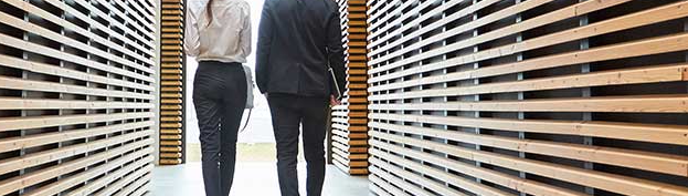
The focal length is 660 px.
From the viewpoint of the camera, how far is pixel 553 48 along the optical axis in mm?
2677

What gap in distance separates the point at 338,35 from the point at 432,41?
595 millimetres

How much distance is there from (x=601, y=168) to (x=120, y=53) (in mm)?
2872

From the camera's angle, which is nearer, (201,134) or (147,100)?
(201,134)

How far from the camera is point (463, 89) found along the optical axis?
3242mm

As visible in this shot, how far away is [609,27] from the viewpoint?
2121 mm

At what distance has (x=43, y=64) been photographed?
2.55 m

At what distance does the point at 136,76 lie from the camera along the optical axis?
4.41m

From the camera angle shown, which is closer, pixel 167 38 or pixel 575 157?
pixel 575 157

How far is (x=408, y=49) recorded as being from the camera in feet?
13.7

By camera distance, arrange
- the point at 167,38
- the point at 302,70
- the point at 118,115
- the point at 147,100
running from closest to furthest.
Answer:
the point at 302,70
the point at 118,115
the point at 147,100
the point at 167,38

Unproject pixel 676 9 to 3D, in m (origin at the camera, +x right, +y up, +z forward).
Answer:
(0.81, 0.22, 1.81)

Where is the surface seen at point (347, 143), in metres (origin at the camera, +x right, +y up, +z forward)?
(-0.01, -0.45, 6.81)

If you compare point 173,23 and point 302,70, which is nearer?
point 302,70

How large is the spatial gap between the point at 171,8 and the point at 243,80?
470cm

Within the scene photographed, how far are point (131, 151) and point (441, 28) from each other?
7.14ft

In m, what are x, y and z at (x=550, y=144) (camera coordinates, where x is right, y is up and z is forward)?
(0.71, -0.16, 2.51)

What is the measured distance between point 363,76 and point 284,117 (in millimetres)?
3816

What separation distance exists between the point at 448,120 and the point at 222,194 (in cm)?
118

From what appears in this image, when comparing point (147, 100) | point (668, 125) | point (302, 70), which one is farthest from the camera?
point (147, 100)

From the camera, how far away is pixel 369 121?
568 cm

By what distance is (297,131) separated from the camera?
3.29 m

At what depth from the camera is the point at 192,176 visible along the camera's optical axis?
20.4 feet
